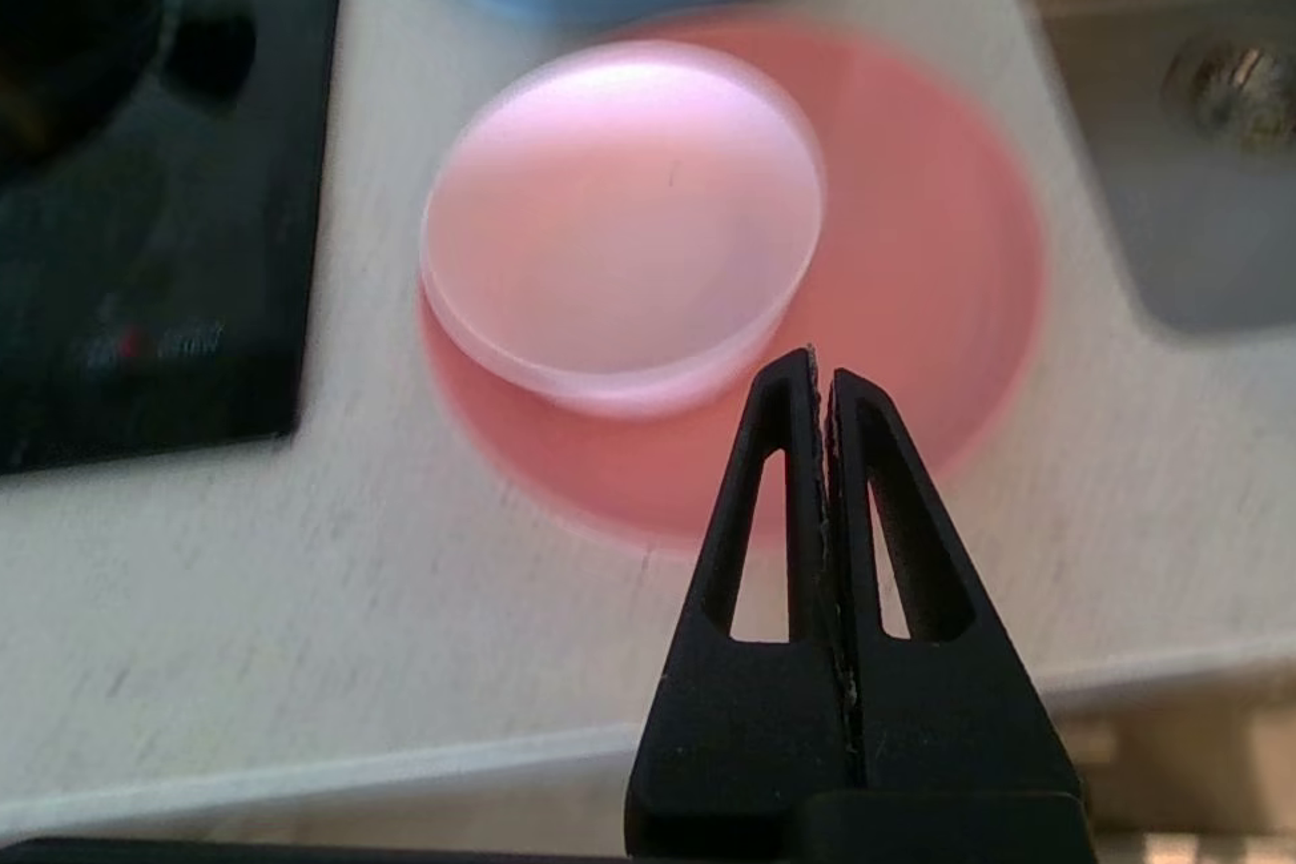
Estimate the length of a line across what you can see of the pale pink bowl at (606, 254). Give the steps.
Physical size ~ 12.7 cm
Edge pixels: (537, 393), (709, 49)
Size in the image = sqrt((709 - 537)**2 + (393 - 49)**2) = 385 px
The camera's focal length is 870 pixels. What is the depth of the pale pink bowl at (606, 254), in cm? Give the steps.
Depth = focal length * physical size / size in the image = 870 * 12.7 / 385 = 28.7 cm
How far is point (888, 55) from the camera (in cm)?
31.9
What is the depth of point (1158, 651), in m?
0.264
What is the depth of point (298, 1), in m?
0.381
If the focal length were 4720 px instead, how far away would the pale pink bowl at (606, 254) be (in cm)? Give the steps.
Depth = focal length * physical size / size in the image = 4720 * 12.7 / 385 = 155.7 cm
